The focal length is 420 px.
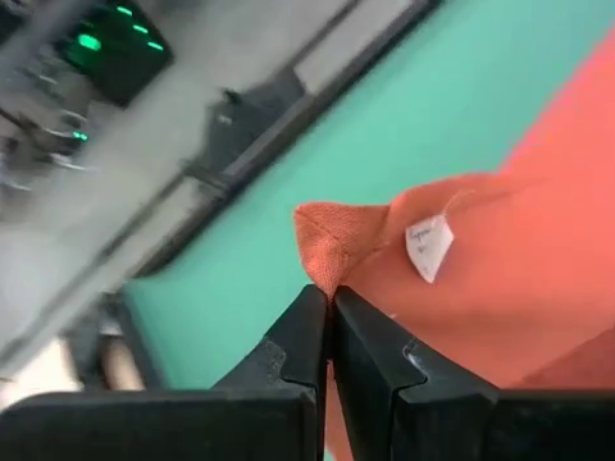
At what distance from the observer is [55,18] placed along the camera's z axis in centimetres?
204.8

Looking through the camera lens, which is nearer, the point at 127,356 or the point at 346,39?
the point at 127,356

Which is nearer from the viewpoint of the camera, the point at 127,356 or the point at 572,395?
the point at 572,395

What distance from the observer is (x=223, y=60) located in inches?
80.99

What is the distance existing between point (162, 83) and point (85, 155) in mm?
562

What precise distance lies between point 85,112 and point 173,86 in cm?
66.7

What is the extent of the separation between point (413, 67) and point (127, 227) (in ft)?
5.301

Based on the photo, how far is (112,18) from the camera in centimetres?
217.1

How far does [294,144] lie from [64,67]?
7.755 ft

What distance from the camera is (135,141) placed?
202.9 centimetres

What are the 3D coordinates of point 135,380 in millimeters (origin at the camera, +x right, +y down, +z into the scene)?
(-153, 134, 358)

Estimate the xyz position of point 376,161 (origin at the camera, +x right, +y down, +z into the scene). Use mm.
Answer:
(62, -62, 380)

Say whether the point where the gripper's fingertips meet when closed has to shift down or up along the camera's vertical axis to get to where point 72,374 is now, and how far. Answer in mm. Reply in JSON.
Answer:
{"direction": "down", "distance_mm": 123}

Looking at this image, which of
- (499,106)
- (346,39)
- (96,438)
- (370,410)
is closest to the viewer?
(96,438)

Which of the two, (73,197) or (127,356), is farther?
(73,197)

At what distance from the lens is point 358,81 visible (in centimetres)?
43.3

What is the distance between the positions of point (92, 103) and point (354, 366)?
274.4 centimetres

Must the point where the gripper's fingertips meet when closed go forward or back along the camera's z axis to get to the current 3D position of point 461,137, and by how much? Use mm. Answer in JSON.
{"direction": "forward", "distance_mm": 246}

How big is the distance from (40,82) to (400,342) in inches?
108.08

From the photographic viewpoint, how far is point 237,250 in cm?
40.0

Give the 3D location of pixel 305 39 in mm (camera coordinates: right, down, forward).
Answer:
(-11, -869, 1887)

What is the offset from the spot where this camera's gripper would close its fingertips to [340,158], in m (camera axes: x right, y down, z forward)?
(0.026, -0.089, 0.291)

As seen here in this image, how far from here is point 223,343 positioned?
354 mm

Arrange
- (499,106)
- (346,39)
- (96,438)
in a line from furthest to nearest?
(346,39) → (499,106) → (96,438)

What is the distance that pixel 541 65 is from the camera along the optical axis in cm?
35.7

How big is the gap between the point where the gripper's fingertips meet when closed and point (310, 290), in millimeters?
10

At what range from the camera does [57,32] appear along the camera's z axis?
2.091 meters
